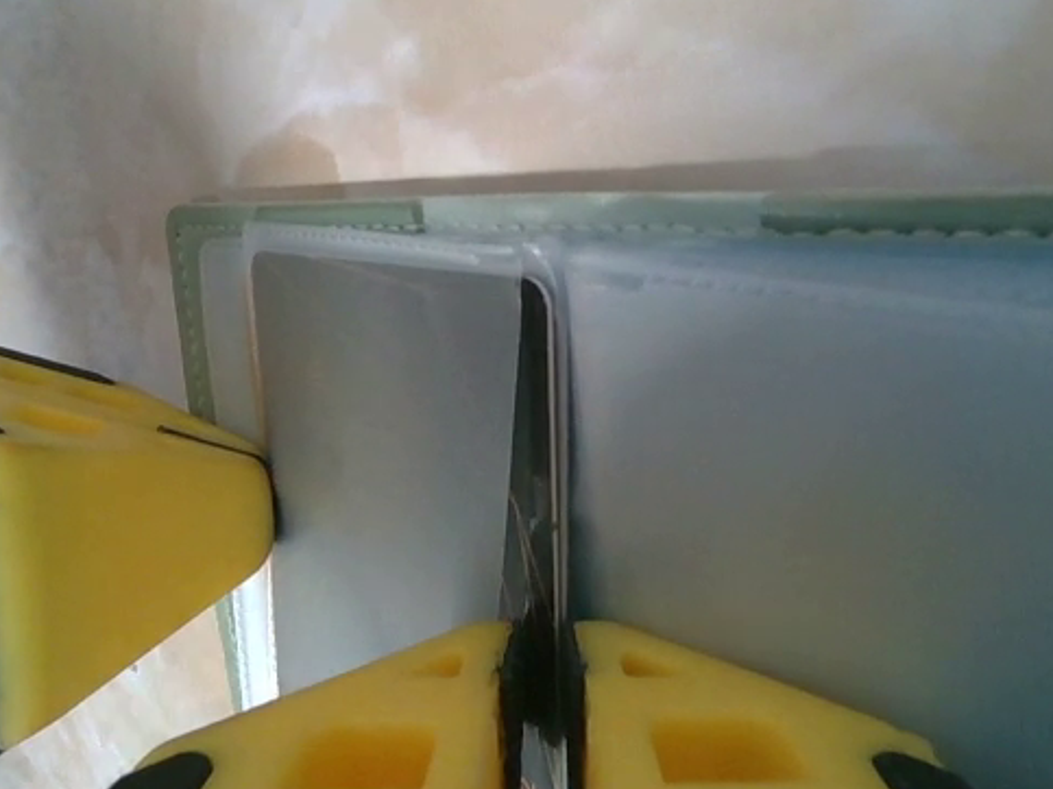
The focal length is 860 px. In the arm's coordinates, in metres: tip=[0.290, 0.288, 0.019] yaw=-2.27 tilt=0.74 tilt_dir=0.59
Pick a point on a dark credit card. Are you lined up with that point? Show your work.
Dark credit card: pixel (533, 528)
Where the gripper would land, going straight down: (544, 662)
Error right in the image ≈ -0.005 m
Error up in the image ≈ 0.013 m
Image right, in the arm's axes = (cos(yaw), sin(yaw)) = (cos(-2.27), sin(-2.27)) = (-0.644, -0.765)
Image up, in the arm's axes = (-sin(yaw), cos(yaw)) = (0.765, -0.644)
Move = error right × image right + error up × image up = -0.005 × (-0.644, -0.765) + 0.013 × (0.765, -0.644) = (0.013, -0.005) m
Goal = tip + move = (0.290, 0.288) + (0.013, -0.005) = (0.303, 0.283) m
Length of the move = √(0.013² + (-0.005)²) = 0.014 m
Lined up (within 0.02 m)? 0.014 < 0.02, so yes
